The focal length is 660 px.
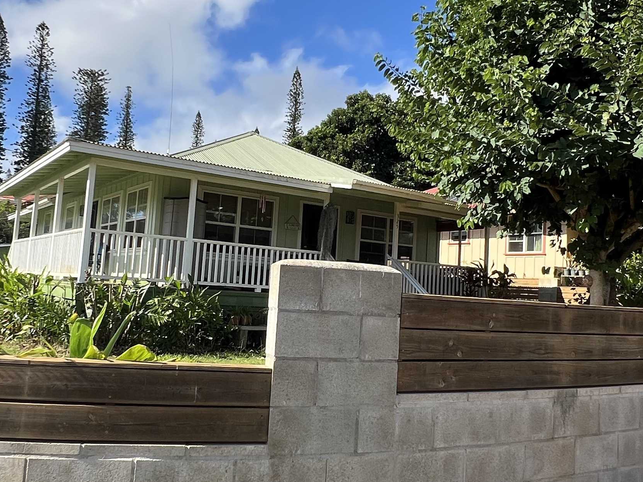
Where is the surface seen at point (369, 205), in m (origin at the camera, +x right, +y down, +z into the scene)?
(1.23, -0.90, 16.75)

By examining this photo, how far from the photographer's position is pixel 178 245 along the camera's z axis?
40.8 feet

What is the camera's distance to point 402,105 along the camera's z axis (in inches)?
462

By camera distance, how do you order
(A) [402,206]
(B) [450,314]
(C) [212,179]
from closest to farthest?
(B) [450,314] < (C) [212,179] < (A) [402,206]

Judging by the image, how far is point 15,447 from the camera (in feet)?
10.6

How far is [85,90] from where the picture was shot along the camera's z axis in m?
52.9

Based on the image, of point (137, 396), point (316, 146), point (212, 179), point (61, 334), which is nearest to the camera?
point (137, 396)

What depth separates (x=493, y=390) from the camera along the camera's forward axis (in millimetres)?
4154

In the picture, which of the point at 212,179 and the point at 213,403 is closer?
the point at 213,403

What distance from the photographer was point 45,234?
15666 millimetres

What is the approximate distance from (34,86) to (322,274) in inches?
2004

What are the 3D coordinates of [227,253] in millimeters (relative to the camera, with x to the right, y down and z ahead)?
(-1823, 228, 12942)

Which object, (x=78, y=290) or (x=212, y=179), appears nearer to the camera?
(x=78, y=290)

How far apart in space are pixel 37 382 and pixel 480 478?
259 centimetres

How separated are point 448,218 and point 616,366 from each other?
514 inches

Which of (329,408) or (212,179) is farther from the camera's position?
(212,179)

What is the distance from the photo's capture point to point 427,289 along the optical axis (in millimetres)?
15673

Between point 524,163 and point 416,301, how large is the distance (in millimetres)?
5856

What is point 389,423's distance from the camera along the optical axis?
3.78 m

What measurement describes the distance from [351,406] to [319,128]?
27.2 metres

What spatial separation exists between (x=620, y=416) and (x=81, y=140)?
9293 millimetres

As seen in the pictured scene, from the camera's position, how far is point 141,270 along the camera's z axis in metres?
12.0

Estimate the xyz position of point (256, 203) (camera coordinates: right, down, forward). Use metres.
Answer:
(-1.50, -0.88, 15.29)
